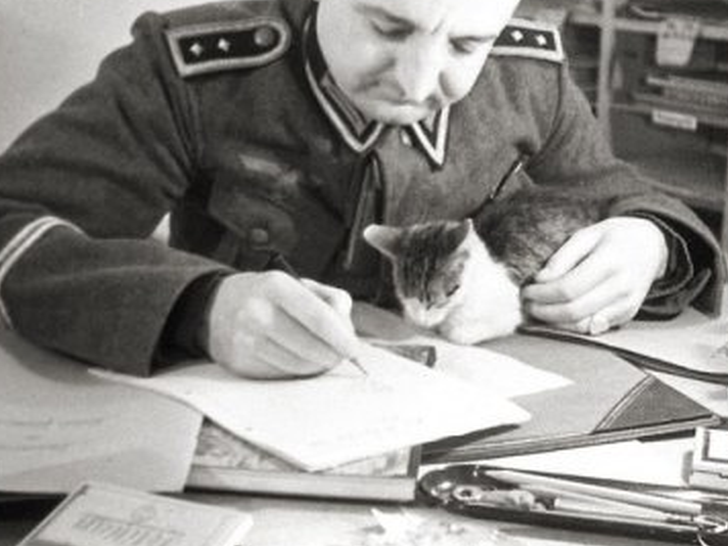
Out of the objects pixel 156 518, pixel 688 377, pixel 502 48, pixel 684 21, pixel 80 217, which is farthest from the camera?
pixel 684 21

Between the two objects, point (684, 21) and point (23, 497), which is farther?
point (684, 21)

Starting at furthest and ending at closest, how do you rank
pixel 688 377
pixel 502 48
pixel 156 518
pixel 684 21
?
1. pixel 684 21
2. pixel 502 48
3. pixel 688 377
4. pixel 156 518

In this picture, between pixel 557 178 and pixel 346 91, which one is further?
pixel 557 178

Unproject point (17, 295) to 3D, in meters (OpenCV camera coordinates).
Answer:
(-0.25, 0.02, 0.89)

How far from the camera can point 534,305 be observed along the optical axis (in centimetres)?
99

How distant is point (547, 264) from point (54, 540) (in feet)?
1.78

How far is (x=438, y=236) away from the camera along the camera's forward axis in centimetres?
111

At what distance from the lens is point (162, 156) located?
3.59ft

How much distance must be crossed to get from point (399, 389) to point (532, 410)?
0.28ft

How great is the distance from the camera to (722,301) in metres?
1.09

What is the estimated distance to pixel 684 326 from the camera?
102cm

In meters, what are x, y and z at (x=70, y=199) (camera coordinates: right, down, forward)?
(-0.24, -0.06, 1.04)

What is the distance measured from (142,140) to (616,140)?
1.83 meters

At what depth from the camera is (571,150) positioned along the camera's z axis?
4.24 ft

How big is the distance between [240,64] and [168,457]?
52 cm

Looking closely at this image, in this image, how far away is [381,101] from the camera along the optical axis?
1.06m

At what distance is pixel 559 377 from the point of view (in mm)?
842

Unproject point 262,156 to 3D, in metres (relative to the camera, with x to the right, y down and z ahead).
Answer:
(-0.09, -0.11, 1.13)

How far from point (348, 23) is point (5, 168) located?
31cm

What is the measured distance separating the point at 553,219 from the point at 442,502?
56cm

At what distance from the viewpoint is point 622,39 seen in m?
2.67

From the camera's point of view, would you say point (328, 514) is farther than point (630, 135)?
No
